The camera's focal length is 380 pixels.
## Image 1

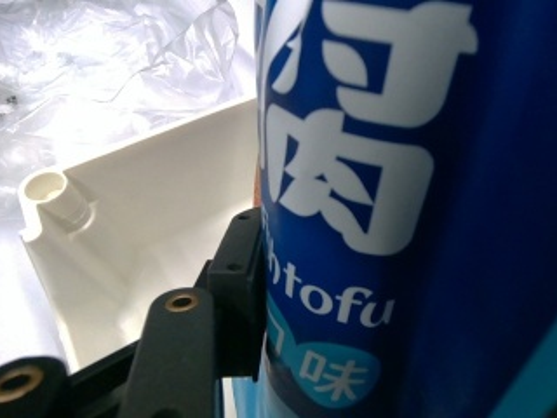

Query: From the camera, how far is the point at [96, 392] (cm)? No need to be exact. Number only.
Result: 7
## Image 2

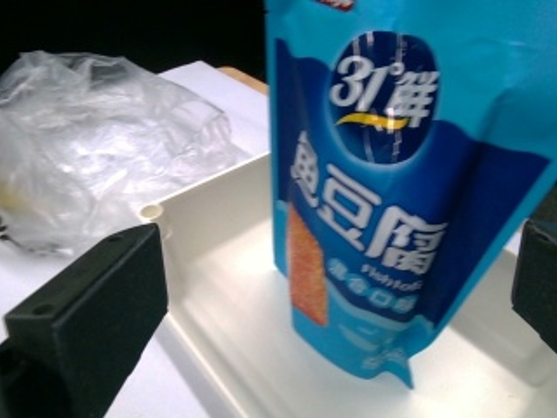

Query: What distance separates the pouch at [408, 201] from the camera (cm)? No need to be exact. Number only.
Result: 18
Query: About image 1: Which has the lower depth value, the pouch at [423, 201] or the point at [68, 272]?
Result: pouch at [423, 201]
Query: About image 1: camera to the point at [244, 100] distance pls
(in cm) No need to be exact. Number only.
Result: 20
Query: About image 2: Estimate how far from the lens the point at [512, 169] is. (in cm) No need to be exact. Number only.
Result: 15
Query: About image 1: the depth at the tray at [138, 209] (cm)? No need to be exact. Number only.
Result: 21
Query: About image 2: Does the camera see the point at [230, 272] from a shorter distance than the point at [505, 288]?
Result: no
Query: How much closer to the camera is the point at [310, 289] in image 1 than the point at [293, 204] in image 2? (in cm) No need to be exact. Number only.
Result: 20
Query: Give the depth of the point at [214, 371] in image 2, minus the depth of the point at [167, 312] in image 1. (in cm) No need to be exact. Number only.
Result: 22
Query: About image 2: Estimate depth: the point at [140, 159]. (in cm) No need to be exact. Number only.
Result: 48
